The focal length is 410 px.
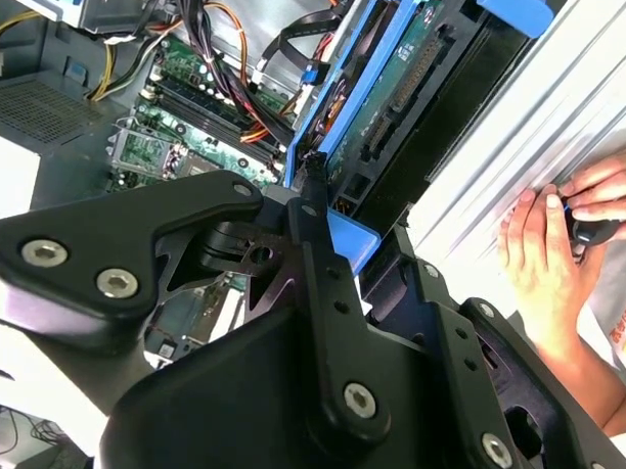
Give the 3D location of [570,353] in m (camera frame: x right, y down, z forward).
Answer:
(0.326, 0.151, 0.508)

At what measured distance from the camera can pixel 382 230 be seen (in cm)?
13.6

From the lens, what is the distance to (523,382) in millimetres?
97

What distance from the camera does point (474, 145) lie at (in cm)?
43.8

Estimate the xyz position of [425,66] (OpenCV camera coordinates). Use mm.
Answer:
(32, -48, 115)

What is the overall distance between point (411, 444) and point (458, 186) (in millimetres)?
432

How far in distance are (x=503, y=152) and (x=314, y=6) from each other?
0.250m

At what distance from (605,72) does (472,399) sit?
1.491 feet

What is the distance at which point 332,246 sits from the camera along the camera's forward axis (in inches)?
4.02

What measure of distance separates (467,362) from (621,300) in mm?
621

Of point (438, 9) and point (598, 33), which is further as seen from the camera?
point (598, 33)

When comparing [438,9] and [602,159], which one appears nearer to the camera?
[438,9]

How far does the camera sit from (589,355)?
1.768ft

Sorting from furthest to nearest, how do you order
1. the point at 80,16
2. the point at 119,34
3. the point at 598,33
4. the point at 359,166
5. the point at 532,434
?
the point at 598,33 → the point at 119,34 → the point at 80,16 → the point at 359,166 → the point at 532,434

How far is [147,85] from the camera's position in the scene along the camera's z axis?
0.401m

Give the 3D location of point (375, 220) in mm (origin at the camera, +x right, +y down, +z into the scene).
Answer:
(21, -5, 136)

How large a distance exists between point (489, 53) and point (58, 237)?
10.9 cm

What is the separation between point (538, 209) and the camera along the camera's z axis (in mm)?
441

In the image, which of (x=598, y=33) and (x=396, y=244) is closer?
(x=396, y=244)

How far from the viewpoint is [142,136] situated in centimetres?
42.7

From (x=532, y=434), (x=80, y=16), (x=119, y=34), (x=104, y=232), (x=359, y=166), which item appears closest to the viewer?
(x=104, y=232)

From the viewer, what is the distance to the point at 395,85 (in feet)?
0.397

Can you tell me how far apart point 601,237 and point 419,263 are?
0.403 metres
